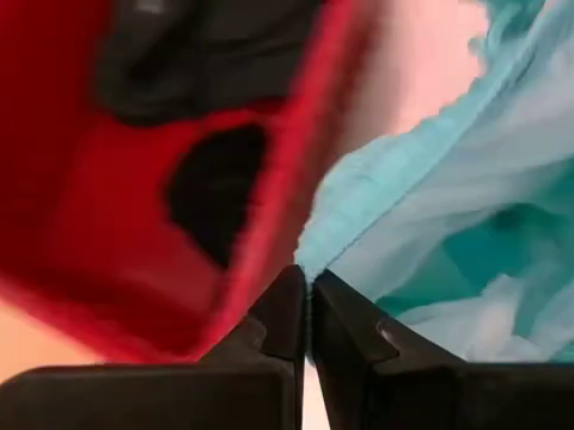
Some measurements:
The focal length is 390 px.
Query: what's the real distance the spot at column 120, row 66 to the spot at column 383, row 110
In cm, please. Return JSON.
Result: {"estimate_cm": 37.0}
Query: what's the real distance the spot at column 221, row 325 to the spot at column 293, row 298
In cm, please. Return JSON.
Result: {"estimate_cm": 21.6}
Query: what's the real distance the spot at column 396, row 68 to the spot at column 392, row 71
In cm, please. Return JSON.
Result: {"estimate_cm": 0.6}
